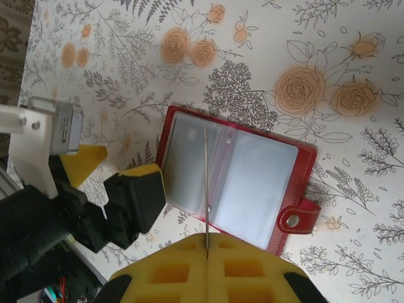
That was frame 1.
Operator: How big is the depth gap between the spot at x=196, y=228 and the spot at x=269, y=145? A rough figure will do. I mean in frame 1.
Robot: 0.04 m
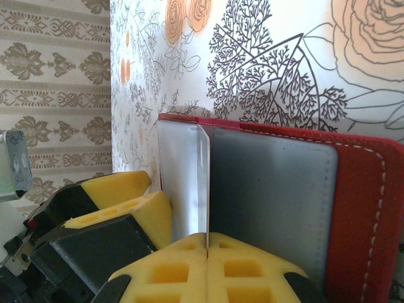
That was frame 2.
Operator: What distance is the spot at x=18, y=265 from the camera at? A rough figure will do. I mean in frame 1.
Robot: 0.17 m
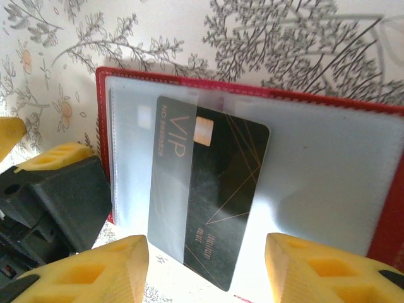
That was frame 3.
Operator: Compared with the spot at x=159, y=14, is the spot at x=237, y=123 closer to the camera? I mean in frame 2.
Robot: Yes
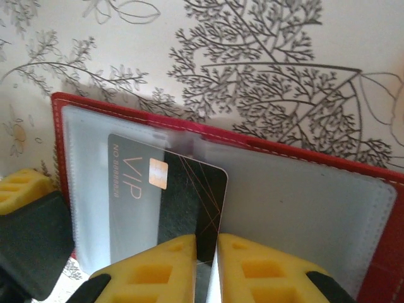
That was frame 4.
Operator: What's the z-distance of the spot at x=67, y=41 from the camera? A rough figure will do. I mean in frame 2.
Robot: 0.50 m
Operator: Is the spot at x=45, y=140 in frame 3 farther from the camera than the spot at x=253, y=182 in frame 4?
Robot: Yes
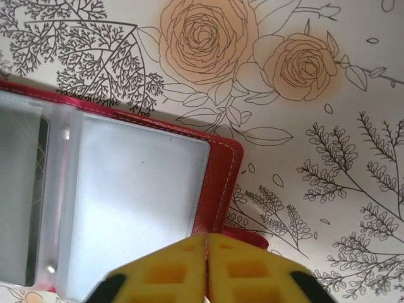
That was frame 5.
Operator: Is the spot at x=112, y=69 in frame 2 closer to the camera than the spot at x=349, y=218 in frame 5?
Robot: No
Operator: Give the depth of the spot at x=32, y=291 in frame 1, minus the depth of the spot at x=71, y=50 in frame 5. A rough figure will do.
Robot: 0.23 m
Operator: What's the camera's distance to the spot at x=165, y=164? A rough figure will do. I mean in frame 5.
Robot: 0.11 m
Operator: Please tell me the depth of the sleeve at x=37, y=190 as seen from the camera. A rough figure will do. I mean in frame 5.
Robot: 0.12 m
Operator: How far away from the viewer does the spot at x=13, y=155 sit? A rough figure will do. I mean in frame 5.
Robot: 0.12 m
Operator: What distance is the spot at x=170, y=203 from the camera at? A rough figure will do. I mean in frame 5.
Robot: 0.11 m
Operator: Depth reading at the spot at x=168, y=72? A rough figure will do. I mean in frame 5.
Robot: 0.10 m
